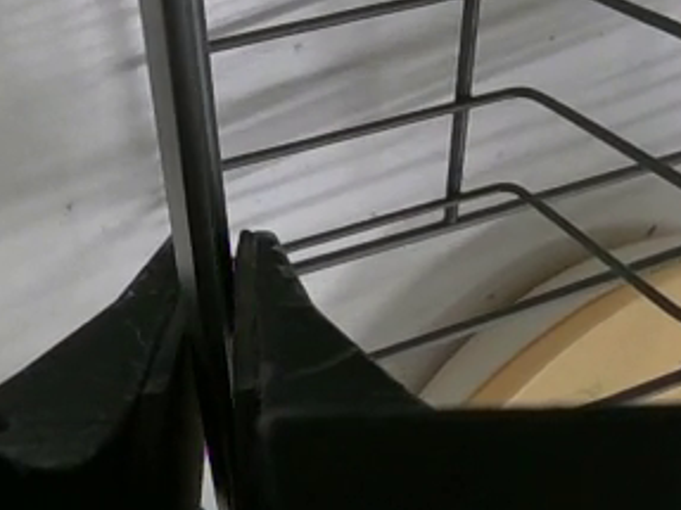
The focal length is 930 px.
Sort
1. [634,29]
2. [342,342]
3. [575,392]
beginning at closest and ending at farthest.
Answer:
[342,342]
[634,29]
[575,392]

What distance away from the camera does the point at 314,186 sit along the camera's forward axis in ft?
0.809

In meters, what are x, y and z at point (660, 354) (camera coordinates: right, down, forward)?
(0.125, 0.038, 0.383)

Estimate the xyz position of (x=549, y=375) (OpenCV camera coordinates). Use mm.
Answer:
(74, 42, 345)

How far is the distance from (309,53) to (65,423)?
0.157 meters

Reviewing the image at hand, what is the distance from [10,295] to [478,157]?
136 millimetres

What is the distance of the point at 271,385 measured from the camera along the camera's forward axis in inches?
3.33

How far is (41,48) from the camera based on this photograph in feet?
0.595

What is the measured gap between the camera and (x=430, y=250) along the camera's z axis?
0.290 metres

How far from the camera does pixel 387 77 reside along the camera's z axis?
9.23 inches

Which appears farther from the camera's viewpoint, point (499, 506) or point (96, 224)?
point (96, 224)

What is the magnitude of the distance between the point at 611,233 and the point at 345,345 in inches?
10.00

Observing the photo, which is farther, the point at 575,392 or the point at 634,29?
the point at 575,392

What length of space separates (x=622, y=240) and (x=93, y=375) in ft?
0.924

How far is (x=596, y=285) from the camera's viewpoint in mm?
307

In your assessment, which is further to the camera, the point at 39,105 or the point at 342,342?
the point at 39,105

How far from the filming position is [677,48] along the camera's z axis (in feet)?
0.948

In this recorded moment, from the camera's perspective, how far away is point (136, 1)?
18.5 centimetres

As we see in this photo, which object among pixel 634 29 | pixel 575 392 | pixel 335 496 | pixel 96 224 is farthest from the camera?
pixel 575 392

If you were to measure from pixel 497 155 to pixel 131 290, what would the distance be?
0.598 ft

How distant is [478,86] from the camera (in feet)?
0.838

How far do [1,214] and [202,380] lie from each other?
0.362ft

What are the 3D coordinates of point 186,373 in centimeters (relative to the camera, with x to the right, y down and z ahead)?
(-1.7, 1.3, 10.2)
